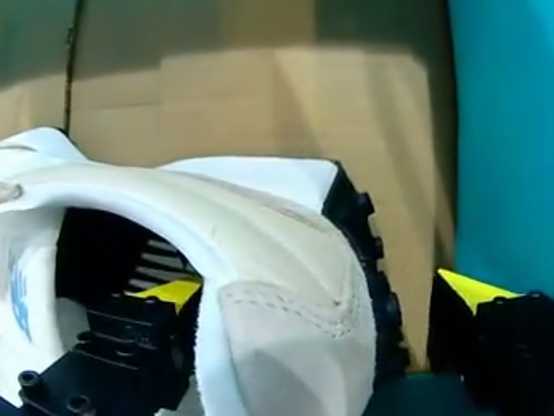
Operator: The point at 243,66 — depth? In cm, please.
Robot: approx. 14.7 cm
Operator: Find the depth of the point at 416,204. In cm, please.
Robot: approx. 14.7 cm
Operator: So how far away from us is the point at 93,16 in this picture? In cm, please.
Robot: approx. 15.4 cm
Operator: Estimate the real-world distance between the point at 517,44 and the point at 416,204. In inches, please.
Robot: approx. 3.4 in
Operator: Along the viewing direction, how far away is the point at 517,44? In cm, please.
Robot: approx. 7.8 cm
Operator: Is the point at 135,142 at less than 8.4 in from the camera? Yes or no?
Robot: yes
